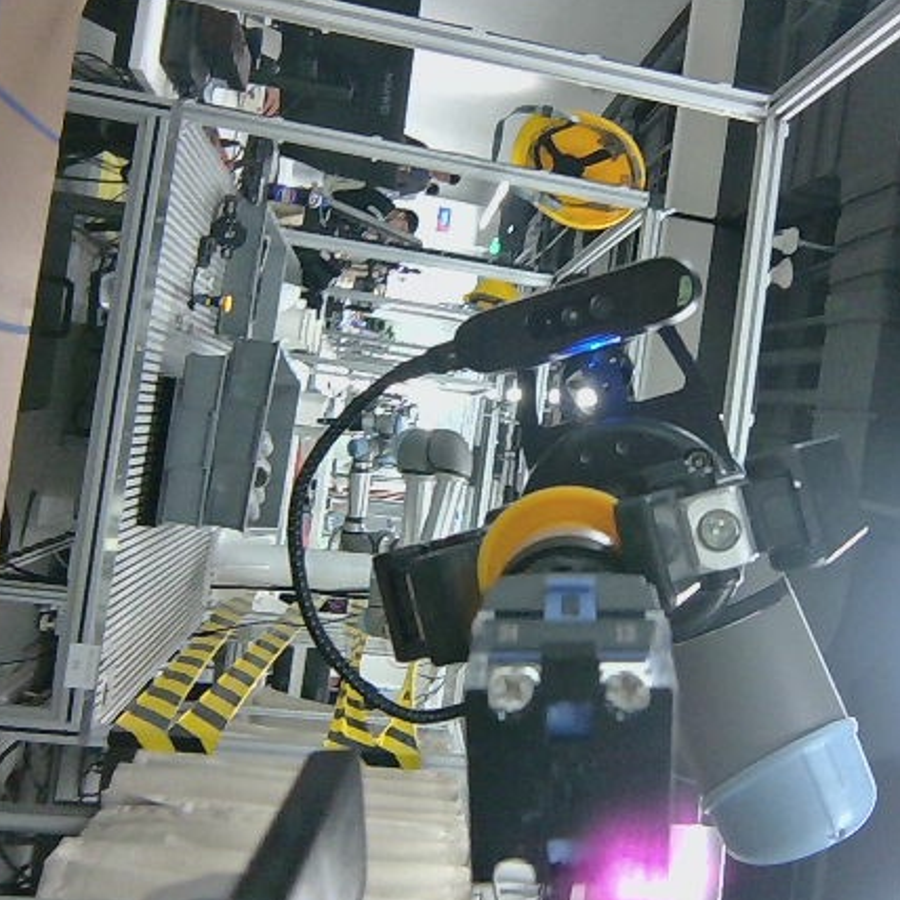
teleop check: sideways distance from claw to the button located at (562,621) in mm?
left 17

What's the depth to the button located at (562,621) in mm? Leave out the unit.
234

